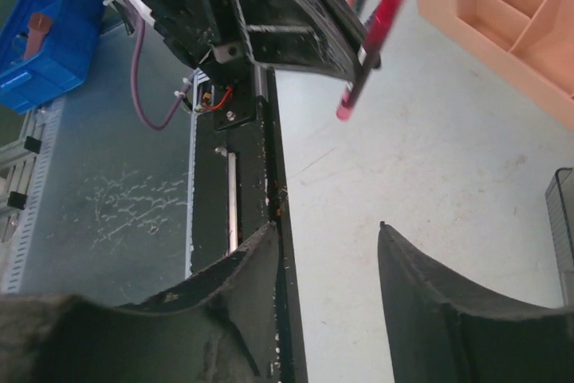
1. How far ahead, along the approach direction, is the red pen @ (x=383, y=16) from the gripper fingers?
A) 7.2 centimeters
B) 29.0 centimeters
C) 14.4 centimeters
A) 7.2 centimeters
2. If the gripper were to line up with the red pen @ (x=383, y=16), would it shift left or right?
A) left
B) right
B) right
